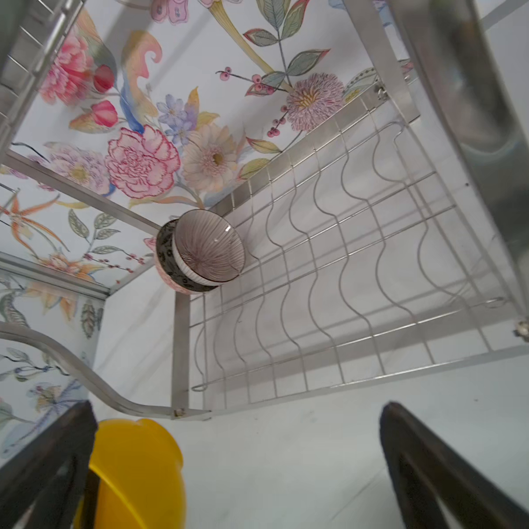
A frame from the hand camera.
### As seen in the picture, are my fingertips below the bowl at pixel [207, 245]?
yes

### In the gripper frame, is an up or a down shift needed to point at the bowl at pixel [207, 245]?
down

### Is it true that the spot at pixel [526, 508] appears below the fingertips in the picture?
yes

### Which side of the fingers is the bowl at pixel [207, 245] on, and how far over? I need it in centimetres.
left: 4.6 centimetres

